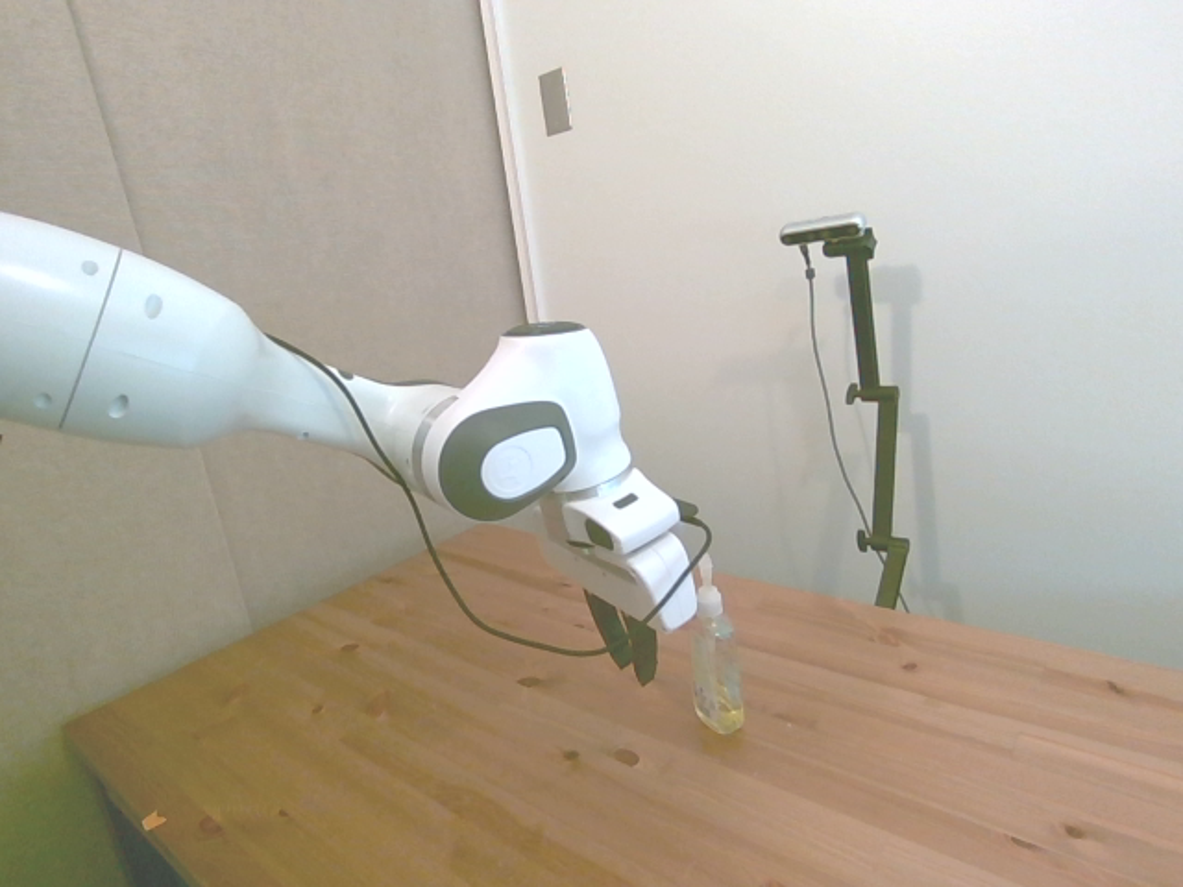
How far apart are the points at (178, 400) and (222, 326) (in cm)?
4.9
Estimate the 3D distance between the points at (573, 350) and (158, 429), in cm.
28.1
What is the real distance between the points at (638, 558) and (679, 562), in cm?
3.6
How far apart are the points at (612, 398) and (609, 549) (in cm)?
12.2
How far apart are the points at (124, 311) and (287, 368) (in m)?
0.154
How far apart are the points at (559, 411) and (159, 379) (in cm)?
26.0
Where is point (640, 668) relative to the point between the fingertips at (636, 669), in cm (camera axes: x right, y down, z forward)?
0.1, -1.3, -3.5
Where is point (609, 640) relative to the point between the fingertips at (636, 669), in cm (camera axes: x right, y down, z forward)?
-2.7, -2.9, -0.1
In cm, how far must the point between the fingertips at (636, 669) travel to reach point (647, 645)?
5.9
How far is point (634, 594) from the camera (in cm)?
60.1
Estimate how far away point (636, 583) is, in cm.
59.1
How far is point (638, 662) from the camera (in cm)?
66.7
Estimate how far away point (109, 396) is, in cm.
38.0
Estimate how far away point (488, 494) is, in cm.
52.0
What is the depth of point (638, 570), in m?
0.565
